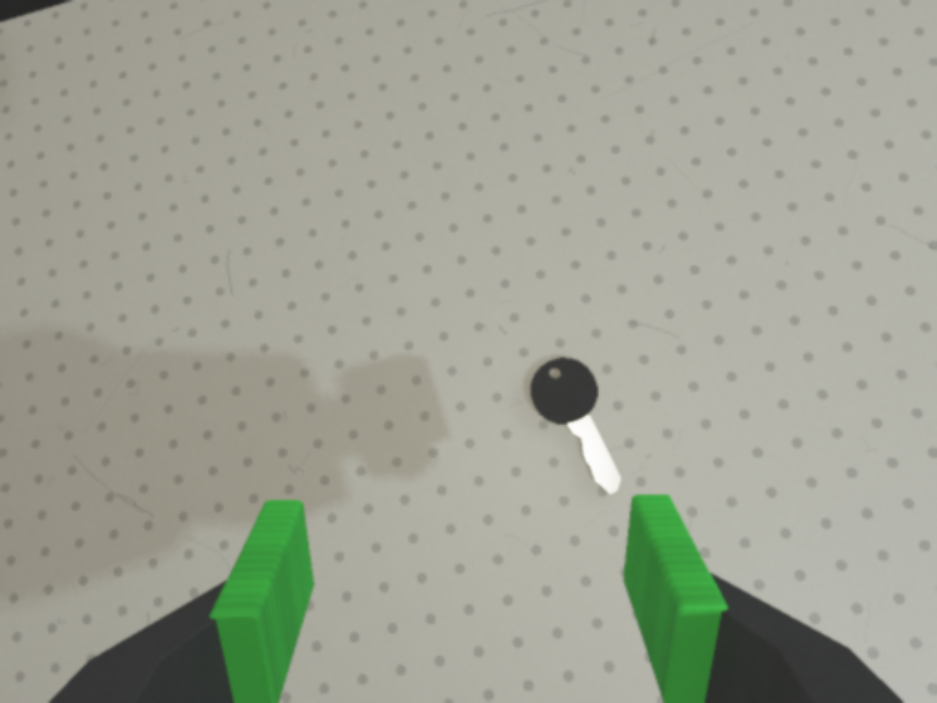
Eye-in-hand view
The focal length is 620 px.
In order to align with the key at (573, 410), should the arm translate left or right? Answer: Right
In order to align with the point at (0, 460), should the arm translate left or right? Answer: Left
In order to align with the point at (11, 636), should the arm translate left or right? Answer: Left
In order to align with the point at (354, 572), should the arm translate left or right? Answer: Left
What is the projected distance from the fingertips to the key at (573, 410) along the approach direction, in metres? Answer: 0.086 metres
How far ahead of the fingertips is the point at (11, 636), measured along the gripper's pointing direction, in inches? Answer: 2.5 inches
